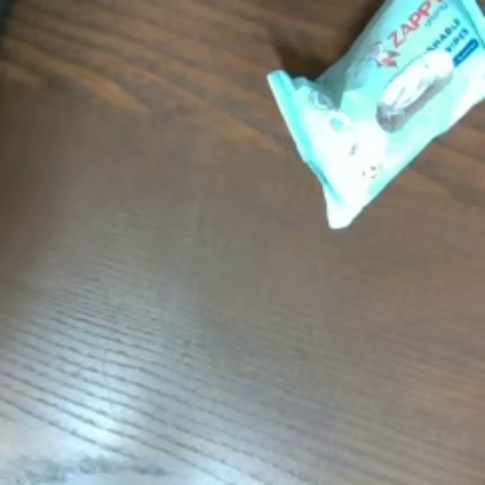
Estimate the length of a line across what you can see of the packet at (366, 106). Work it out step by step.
Physical size ≈ 10.5 cm
Endpoints: (301, 156), (484, 16)
Size in the image = √((484 - 301)² + (156 - 16)²) = 230 px
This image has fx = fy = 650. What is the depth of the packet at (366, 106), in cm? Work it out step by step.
Depth = focal length × physical size / size in the image = 650 × 10.5 / 230 = 29.7 cm
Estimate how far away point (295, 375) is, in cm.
34.5
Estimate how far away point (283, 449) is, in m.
0.347
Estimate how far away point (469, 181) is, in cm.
33.5
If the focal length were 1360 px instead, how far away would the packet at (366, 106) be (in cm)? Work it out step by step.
Depth = focal length × physical size / size in the image = 1360 × 10.5 / 230 = 62.1 cm
